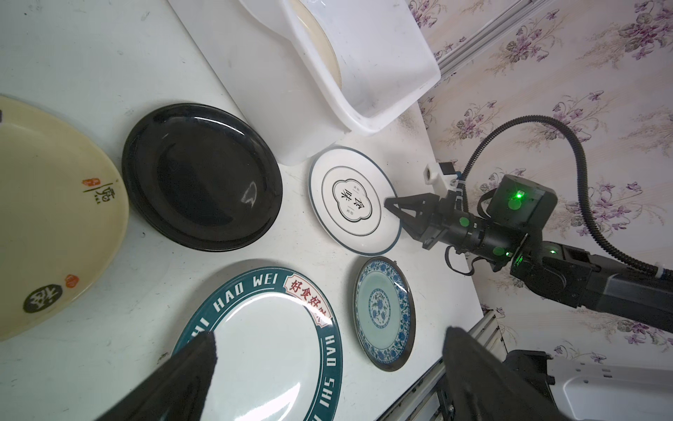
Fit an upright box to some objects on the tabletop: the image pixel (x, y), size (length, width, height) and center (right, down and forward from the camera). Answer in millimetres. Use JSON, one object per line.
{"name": "black plate", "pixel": [199, 174], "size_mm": [142, 141, 20], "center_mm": [-129, -32, 246]}

